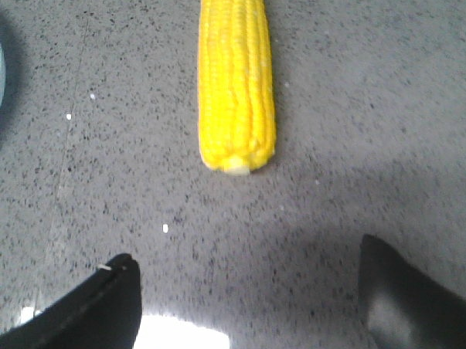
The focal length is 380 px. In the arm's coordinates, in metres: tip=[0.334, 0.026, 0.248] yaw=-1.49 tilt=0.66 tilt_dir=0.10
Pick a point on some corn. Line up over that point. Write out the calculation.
Corn: at (237, 130)
Going straight down, the gripper lands at: (259, 286)
Error right in the picture ≈ -0.010 m
Error up in the picture ≈ 0.088 m
Picture right, in the arm's axes = (cos(yaw), sin(yaw)) = (cos(-1.49), sin(-1.49)) = (0.081, -0.997)
Picture up, in the arm's axes = (-sin(yaw), cos(yaw)) = (0.997, 0.081)
Move = error right × picture right + error up × picture up = -0.010 × (0.081, -0.997) + 0.088 × (0.997, 0.081) = (0.087, 0.017) m
New position = tip + move = (0.334, 0.026) + (0.087, 0.017) = (0.421, 0.043) m
Distance to move = √(0.087² + 0.017²) = 0.089 m
Lined up before the move (within 0.02 m)? 0.089 ≥ 0.02, so no
